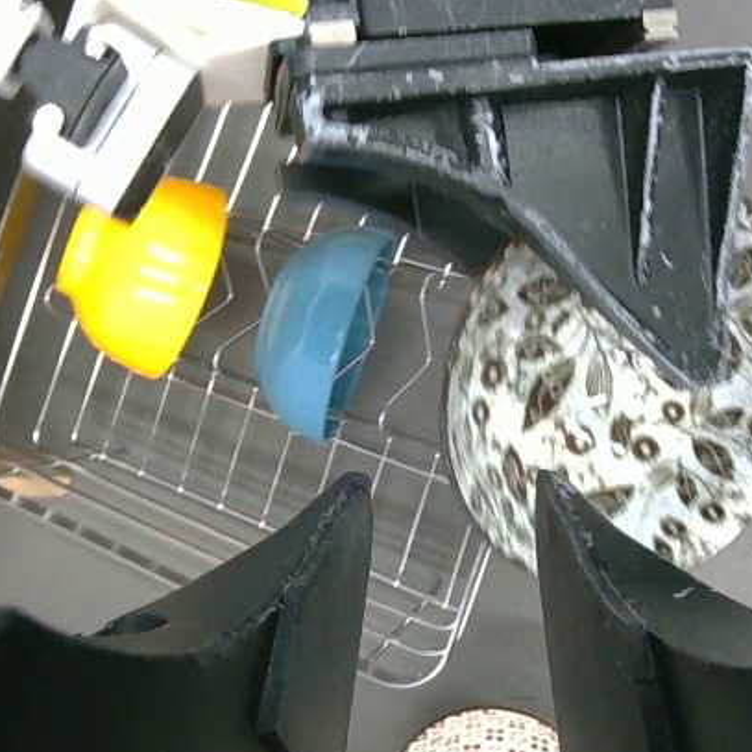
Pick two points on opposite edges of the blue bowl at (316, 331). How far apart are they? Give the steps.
True size ≈ 10.4 cm
Edge pixels: (285, 425), (350, 229)
Size in the image = sqrt((350 - 285)^2 + (425 - 229)^2) = 206 px
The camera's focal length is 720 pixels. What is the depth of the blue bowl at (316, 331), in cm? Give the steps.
Depth = focal length * true size / size in the image = 720 * 10.4 / 206 = 36.3 cm
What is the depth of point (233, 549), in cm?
45.2
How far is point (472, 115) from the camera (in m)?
0.146
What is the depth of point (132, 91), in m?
0.160
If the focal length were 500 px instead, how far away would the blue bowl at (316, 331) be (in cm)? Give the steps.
Depth = focal length * true size / size in the image = 500 * 10.4 / 206 = 25.2 cm
